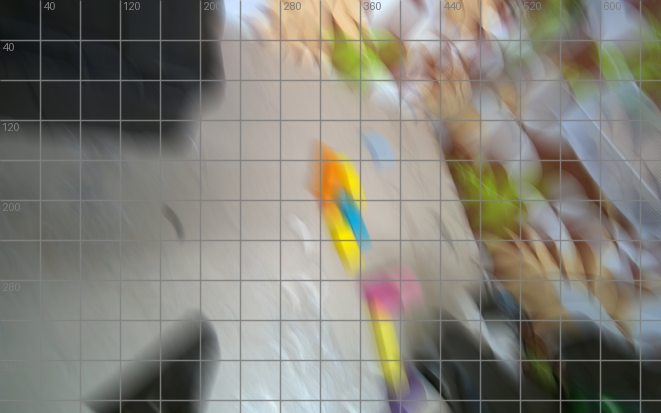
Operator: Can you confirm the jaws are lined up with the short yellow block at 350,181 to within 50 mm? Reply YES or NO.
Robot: NO
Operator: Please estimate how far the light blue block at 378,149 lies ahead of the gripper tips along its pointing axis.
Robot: ~410 mm
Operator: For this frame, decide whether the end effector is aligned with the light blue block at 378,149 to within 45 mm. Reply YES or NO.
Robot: NO
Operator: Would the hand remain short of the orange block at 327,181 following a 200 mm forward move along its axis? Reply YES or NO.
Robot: YES
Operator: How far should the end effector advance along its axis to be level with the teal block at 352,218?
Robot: ~252 mm
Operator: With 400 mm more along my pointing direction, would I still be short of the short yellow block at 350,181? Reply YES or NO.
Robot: NO
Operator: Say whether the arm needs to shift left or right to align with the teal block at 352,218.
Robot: Right
